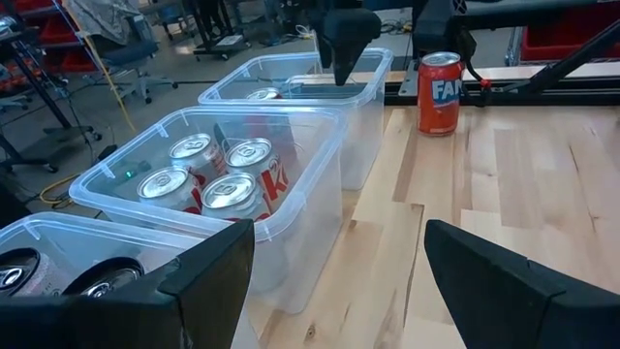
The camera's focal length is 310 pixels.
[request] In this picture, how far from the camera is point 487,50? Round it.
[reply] Around 2.73 metres.
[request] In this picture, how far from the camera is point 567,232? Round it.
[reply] Around 0.34 metres.
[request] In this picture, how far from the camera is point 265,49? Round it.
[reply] Around 4.35 metres.
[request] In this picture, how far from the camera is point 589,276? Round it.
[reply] Around 0.30 metres.
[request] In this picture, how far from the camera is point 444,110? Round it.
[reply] Around 0.49 metres.
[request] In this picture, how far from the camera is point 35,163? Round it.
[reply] Around 2.71 metres.
